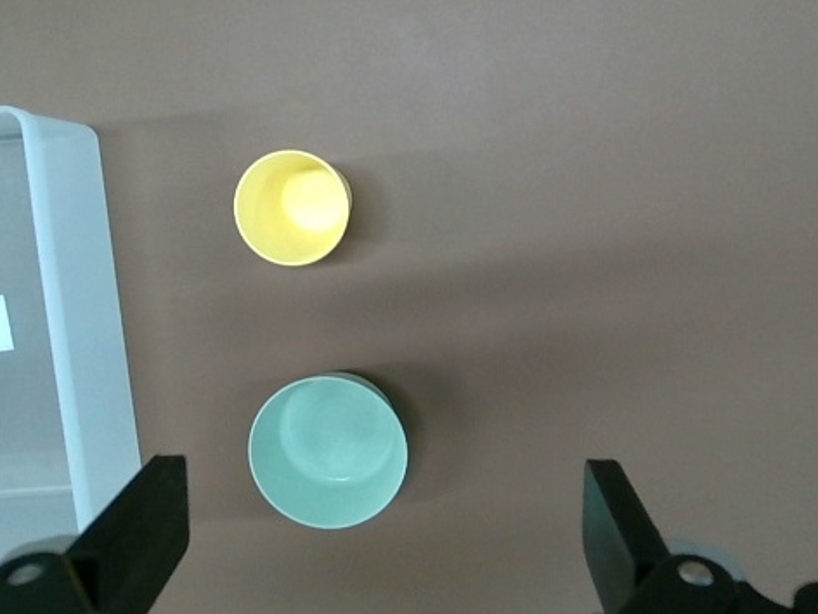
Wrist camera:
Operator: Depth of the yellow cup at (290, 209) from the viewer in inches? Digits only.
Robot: 20.6
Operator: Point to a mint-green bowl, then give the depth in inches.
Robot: (328, 451), 21.6 in
